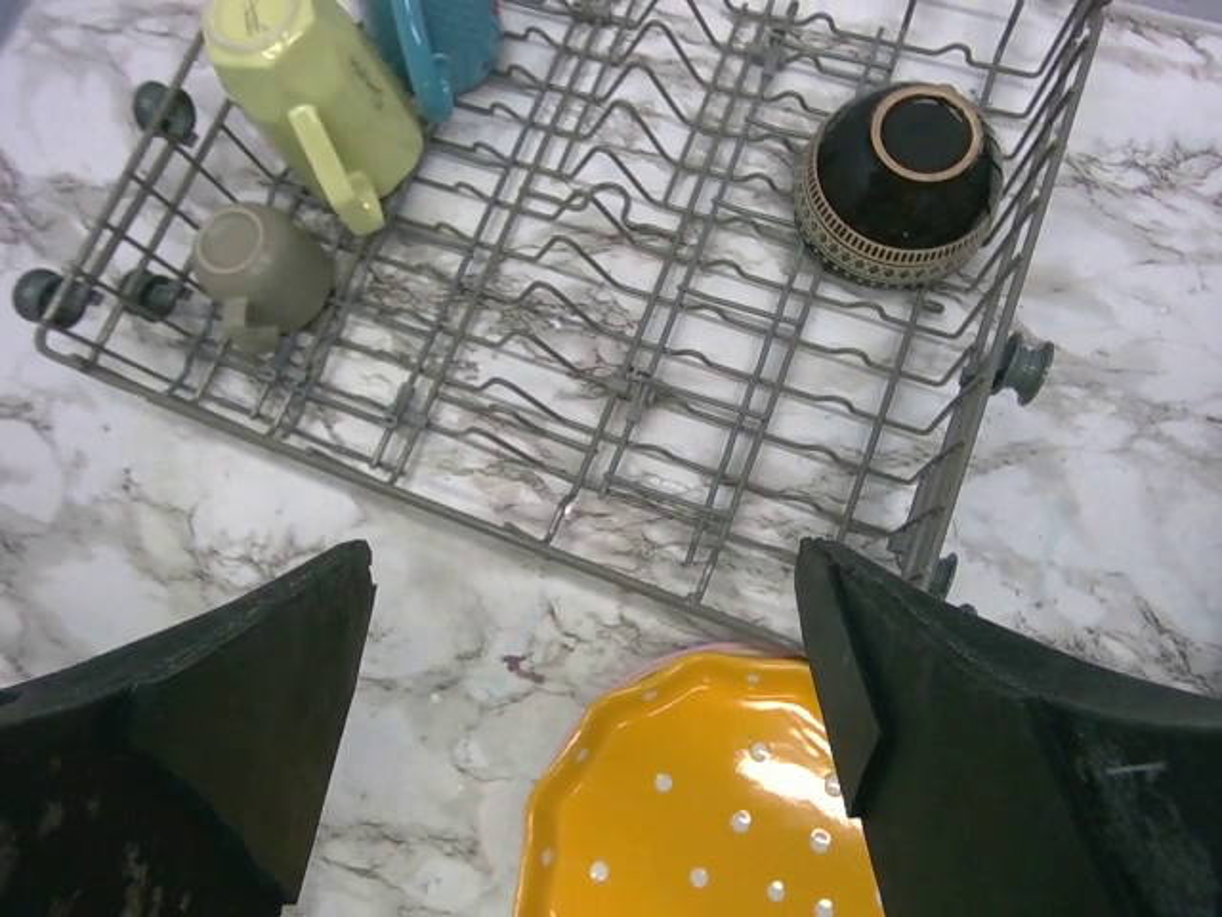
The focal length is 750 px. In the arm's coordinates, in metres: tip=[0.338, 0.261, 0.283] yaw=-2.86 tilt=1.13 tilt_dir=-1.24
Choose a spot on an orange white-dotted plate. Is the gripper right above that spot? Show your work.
Orange white-dotted plate: at (690, 801)
Spot straight below the gripper: (660, 624)
Gap right in the picture ≈ 0.014 m
Gap up in the picture ≈ -0.082 m
Picture right, in the arm's axes = (cos(yaw), sin(yaw)) = (cos(-2.86), sin(-2.86)) = (-0.961, -0.278)
Picture up, in the arm's axes = (-sin(yaw), cos(yaw)) = (0.278, -0.961)
Move = gap right × picture right + gap up × picture up = 0.014 × (-0.961, -0.278) + (-0.082) × (0.278, -0.961) = (-0.036, 0.075) m
Goal = tip + move = (0.338, 0.261) + (-0.036, 0.075) = (0.302, 0.336) m
Distance to move = √((-0.036)² + 0.075²) = 0.083 m
Lined up (within 0.02 m)? 0.083 ≥ 0.02, so no
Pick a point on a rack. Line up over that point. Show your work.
Rack: at (592, 354)
Spot straight below the gripper: (660, 624)
Gap right in the picture ≈ -0.035 m
Gap up in the picture ≈ 0.155 m
Picture right, in the arm's axes = (cos(yaw), sin(yaw)) = (cos(-2.86), sin(-2.86)) = (-0.961, -0.278)
Picture up, in the arm's axes = (-sin(yaw), cos(yaw)) = (0.278, -0.961)
Move = gap right × picture right + gap up × picture up = -0.035 × (-0.961, -0.278) + 0.155 × (0.278, -0.961) = (0.077, -0.139) m
Goal = tip + move = (0.338, 0.261) + (0.077, -0.139) = (0.415, 0.122) m
Distance to move = √(0.077² + (-0.139)²) = 0.159 m
Already lined up (within 0.02 m)? 0.159 ≥ 0.02, so no
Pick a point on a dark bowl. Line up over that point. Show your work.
Dark bowl: at (898, 182)
Spot straight below the gripper: (660, 624)
Gap right in the picture ≈ 0.127 m
Gap up in the picture ≈ 0.207 m
Picture right, in the arm's axes = (cos(yaw), sin(yaw)) = (cos(-2.86), sin(-2.86)) = (-0.961, -0.278)
Picture up, in the arm's axes = (-sin(yaw), cos(yaw)) = (0.278, -0.961)
Move = gap right × picture right + gap up × picture up = 0.127 × (-0.961, -0.278) + 0.207 × (0.278, -0.961) = (-0.065, -0.234) m
Goal = tip + move = (0.338, 0.261) + (-0.065, -0.234) = (0.273, 0.027) m
Distance to move = √((-0.065)² + (-0.234)²) = 0.243 m
Already lined up (within 0.02 m)? 0.243 ≥ 0.02, so no
